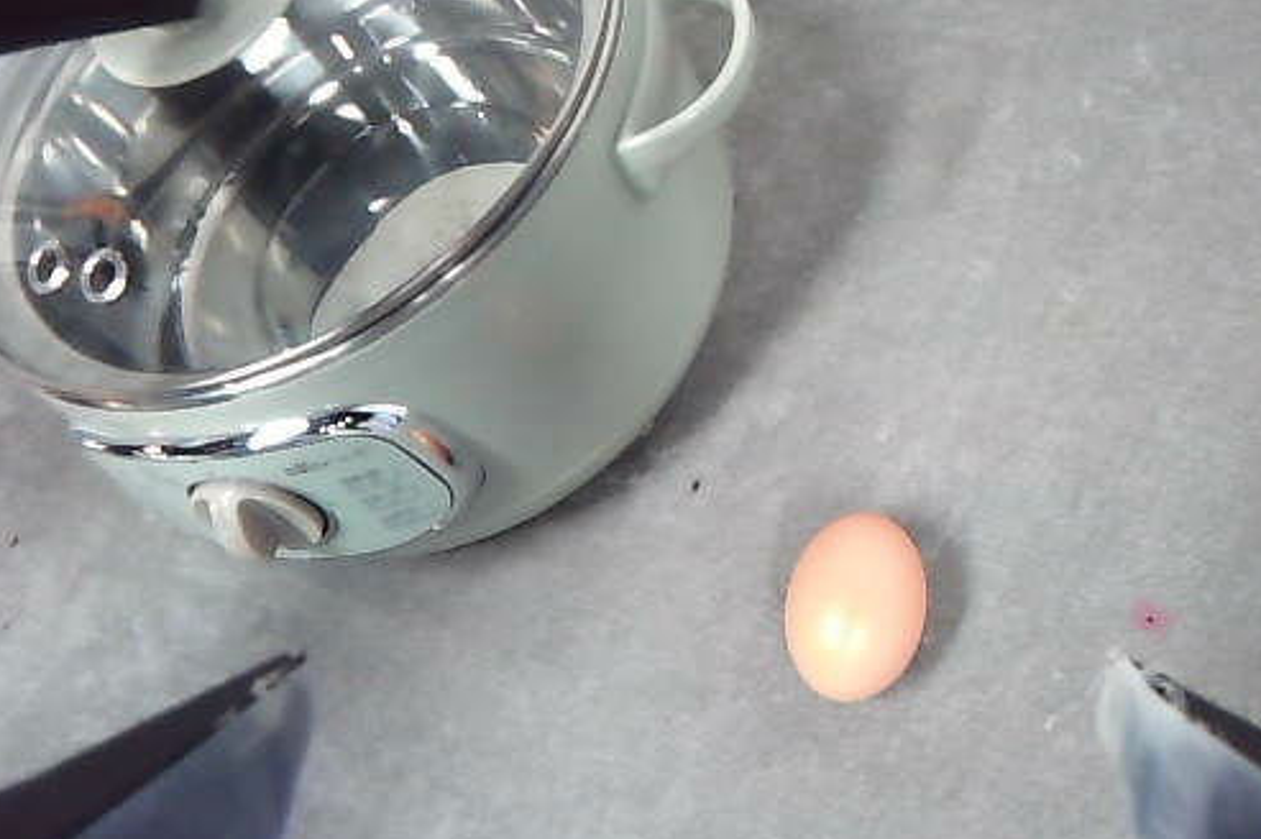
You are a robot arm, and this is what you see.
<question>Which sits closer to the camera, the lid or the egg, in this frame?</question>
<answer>the egg</answer>
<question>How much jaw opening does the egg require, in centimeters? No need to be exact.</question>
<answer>roughly 4 centimeters</answer>
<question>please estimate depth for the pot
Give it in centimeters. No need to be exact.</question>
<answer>roughly 47 centimeters</answer>
